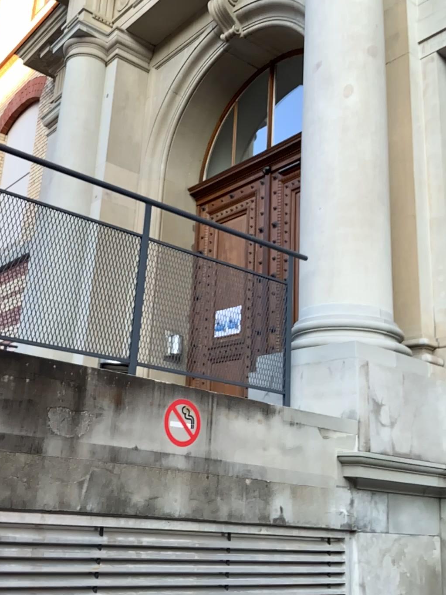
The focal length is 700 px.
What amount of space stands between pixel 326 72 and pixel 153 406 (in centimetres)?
291

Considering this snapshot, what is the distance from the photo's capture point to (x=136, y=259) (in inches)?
139

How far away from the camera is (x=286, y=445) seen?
11.2 ft

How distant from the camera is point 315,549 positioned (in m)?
3.46

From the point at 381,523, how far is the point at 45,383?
208cm

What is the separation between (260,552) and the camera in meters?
3.23

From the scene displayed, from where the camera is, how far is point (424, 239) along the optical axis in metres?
4.76

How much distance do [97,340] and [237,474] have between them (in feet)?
2.93

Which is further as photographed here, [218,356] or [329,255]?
[329,255]

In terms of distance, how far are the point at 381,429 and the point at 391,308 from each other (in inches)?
33.0

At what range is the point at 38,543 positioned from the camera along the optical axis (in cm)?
254

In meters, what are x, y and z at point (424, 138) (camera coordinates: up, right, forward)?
(1.14, 1.43, 5.00)

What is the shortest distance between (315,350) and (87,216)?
1.56 meters

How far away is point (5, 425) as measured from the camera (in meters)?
2.50

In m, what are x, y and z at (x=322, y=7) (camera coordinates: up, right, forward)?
(2.06, 0.71, 4.90)

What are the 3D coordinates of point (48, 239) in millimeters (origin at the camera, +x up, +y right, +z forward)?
(270, -814, 3207)

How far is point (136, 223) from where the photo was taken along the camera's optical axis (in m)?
3.56

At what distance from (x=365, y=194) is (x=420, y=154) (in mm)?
687

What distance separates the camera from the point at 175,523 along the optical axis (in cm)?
294
